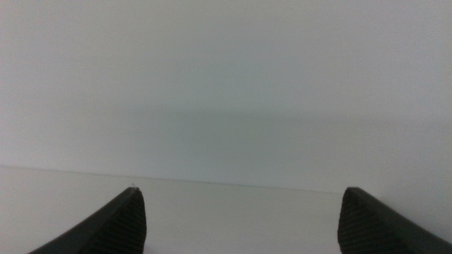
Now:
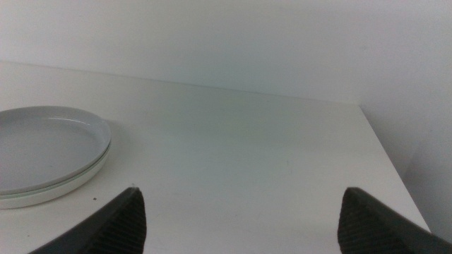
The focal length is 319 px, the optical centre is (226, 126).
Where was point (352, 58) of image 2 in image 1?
[366, 156]
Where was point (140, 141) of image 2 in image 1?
out of view
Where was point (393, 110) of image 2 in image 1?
[411, 198]
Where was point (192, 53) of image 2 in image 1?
[212, 156]
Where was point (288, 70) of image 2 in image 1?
[304, 168]
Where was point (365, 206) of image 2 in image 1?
on the gripper
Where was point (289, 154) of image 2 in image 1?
out of view
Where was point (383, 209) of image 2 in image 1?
on the gripper
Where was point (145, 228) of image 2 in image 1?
on the gripper
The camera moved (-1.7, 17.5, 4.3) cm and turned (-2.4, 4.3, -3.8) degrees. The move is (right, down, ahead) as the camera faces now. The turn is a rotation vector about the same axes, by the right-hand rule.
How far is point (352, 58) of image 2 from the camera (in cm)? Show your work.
In image 1: (366, 156)
Lens distortion: small
With the camera's turn undone = (366, 156) rotated by (2.4, -4.3, 3.8) degrees = (336, 150)
Shift in y = 150 − 58 = 92 px
Pixels from centre = 150 − 126 = 24 px
Depth = (focal length × move down − pixels from centre × move ahead) ÷ shift = (319 × 17.5 − 24 × 4.3) ÷ 92 = (5582.5 − 103.2) ÷ 92 = 5479.3 ÷ 92 = 59.6 cm
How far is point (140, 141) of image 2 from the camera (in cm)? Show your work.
In image 1: out of view, so can't triangulate
Depth by eye ≈ 44.9 cm
